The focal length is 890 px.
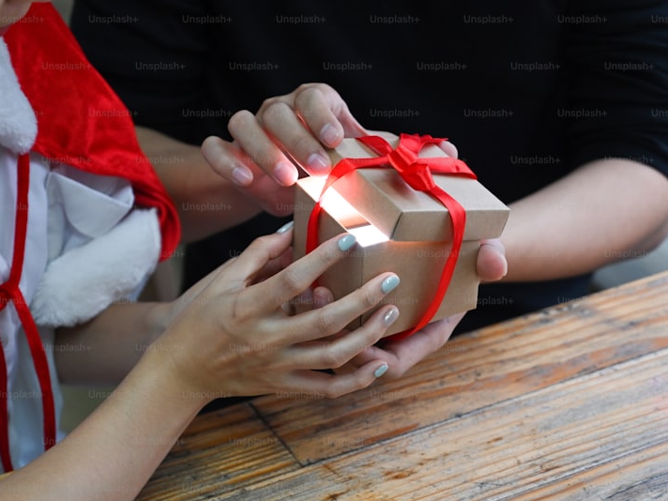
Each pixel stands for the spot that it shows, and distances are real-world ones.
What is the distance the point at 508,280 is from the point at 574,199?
0.48 ft

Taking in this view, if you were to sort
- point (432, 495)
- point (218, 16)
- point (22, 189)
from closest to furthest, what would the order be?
point (432, 495) → point (22, 189) → point (218, 16)

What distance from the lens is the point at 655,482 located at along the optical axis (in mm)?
793

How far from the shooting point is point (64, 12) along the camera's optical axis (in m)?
1.75

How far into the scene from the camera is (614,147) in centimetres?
132

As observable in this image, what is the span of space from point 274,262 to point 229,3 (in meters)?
0.47

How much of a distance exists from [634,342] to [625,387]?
0.08 meters

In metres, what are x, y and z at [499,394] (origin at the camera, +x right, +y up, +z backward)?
(0.17, -0.15, -0.91)

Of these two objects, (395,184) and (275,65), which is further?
(275,65)

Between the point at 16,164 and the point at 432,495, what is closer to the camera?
the point at 432,495

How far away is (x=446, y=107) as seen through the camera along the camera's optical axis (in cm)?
137

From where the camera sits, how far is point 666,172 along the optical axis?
4.29ft

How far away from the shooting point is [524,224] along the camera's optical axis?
1.18 m

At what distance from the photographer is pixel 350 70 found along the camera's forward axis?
1.32 m

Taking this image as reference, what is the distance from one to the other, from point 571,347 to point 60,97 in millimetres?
664

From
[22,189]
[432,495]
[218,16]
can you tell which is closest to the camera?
[432,495]

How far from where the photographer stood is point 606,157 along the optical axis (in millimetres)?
1319

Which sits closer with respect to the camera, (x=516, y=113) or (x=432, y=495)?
(x=432, y=495)

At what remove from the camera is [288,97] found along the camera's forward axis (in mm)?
1038

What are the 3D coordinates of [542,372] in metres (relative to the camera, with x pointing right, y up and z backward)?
(0.22, -0.13, -0.93)

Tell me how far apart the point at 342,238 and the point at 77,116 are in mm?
428

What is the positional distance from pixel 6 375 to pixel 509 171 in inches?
32.9

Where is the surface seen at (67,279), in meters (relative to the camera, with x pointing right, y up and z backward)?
(-0.32, -0.03, -1.05)
